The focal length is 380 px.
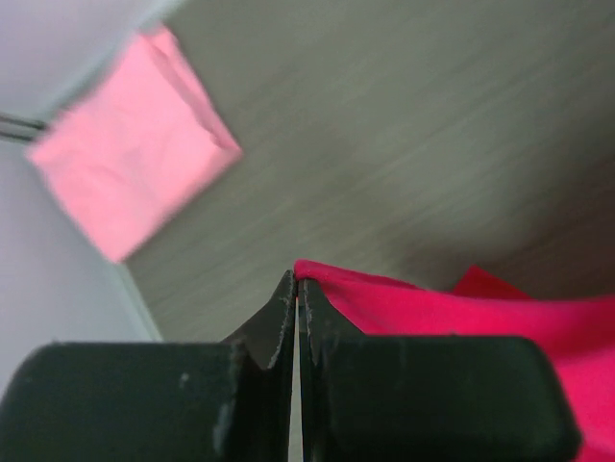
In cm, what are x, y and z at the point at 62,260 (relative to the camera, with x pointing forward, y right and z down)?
(50.7, -33.3, 3.7)

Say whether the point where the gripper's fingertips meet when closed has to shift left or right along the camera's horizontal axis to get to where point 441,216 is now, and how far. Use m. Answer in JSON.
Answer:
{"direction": "right", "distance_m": 0.148}

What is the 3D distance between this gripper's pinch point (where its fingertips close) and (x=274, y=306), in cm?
4.2

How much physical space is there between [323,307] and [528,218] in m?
0.361

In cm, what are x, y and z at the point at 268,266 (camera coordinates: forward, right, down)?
(47.0, -5.0, 4.1)

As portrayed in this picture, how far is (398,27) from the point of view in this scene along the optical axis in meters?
0.409

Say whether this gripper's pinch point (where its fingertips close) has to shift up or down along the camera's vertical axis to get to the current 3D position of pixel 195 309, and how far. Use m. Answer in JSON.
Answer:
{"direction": "down", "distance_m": 0.084}

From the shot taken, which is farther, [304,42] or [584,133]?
[304,42]

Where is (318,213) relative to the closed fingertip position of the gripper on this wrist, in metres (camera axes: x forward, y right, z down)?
(0.299, 0.015, -0.042)

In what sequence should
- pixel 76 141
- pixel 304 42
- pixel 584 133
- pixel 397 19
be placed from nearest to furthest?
pixel 584 133 < pixel 397 19 < pixel 304 42 < pixel 76 141

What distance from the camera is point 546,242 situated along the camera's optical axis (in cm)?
38.4

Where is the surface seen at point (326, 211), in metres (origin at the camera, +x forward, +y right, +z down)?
(0.446, 0.021, -0.026)

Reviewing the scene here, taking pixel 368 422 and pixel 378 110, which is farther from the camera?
pixel 378 110

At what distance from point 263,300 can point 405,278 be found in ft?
0.577

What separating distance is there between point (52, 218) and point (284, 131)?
0.354m

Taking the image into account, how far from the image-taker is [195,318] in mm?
504

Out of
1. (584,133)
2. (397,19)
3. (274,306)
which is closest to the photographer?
(274,306)

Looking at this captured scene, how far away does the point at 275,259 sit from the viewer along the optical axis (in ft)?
1.533

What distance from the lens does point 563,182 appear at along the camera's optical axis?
376 mm

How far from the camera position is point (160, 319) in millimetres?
520

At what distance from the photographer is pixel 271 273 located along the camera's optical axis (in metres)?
0.470

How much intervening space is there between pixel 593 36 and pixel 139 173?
51.6cm

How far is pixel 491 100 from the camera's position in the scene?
15.32 inches

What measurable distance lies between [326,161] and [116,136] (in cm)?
28.0

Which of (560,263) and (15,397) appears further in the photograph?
(560,263)

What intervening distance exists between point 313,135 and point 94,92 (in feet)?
1.014

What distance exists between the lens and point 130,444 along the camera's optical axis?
1.11 inches
